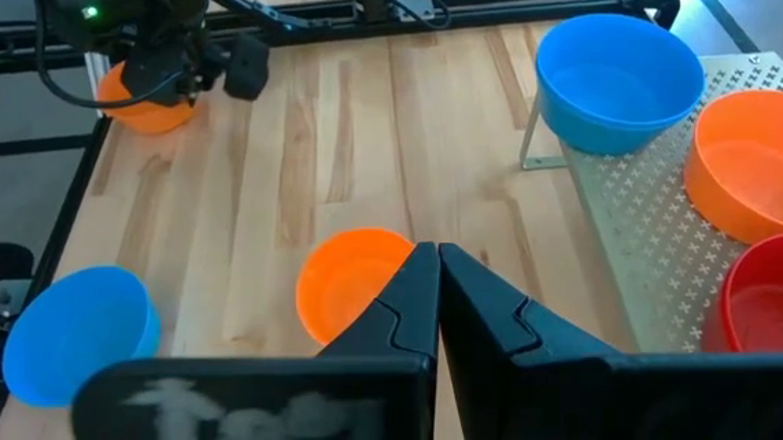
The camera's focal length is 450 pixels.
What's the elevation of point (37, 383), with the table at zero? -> Approx. 31 mm.
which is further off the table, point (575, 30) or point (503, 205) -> Point (575, 30).
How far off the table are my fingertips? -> Approx. 318 mm.
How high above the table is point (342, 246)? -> Approx. 36 mm.
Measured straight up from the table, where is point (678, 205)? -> Approx. 137 mm.
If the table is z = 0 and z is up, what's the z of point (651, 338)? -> Approx. 137 mm.
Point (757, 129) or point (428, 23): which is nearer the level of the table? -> Point (428, 23).
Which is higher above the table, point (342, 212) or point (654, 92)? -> Point (654, 92).
